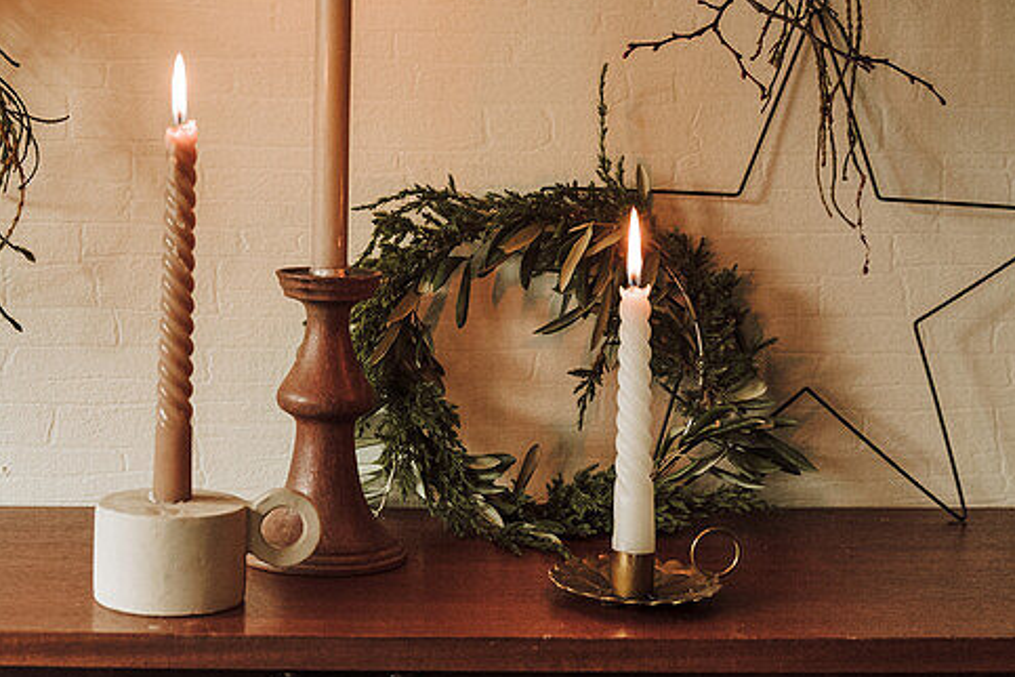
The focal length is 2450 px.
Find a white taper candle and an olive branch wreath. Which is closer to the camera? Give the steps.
White taper candle: at (633, 415), depth ~ 132.0 cm
Olive branch wreath: at (568, 293), depth ~ 150.8 cm
Comparison: 132.0 < 150.8
Closer to the camera: white taper candle
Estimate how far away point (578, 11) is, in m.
1.540
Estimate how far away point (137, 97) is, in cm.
153.1
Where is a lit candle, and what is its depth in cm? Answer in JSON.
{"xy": [177, 305], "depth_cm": 131.8}
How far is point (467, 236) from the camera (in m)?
1.499
